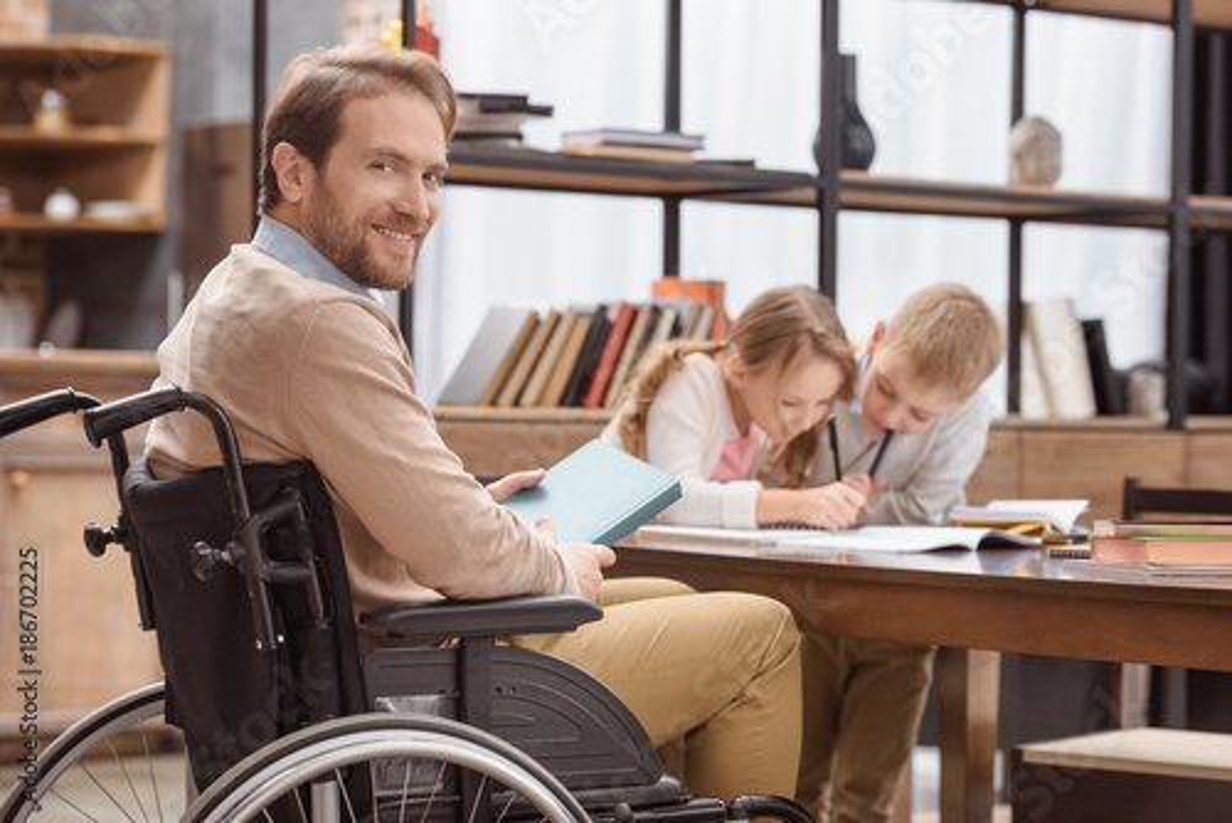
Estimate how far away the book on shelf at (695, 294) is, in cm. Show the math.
Endpoints: (651, 296), (725, 296)
True size ≈ 15.3 cm
Size in the image = 725 - 651 = 74 px
Focal length ≈ 1790 px
Depth = focal length × true size / size in the image = 1790 × 15.3 / 74 = 370.1 cm
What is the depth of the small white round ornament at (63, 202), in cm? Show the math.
Endpoints: (44, 204), (80, 204)
True size ≈ 10.4 cm
Size in the image = 80 - 44 = 36 px
Depth = focal length × true size / size in the image = 1790 × 10.4 / 36 = 517.1 cm
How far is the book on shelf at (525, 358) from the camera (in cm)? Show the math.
Endpoints: (553, 310), (503, 407)
True size ≈ 21.2 cm
Size in the image = √((553 - 503)² + (407 - 310)²) = 109 px
Depth = focal length × true size / size in the image = 1790 × 21.2 / 109 = 348.1 cm
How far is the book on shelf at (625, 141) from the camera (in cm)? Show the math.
Endpoints: (561, 136), (704, 141)
True size ≈ 28.7 cm
Size in the image = √((704 - 561)² + (141 - 136)²) = 143 px
Depth = focal length × true size / size in the image = 1790 × 28.7 / 143 = 359.3 cm
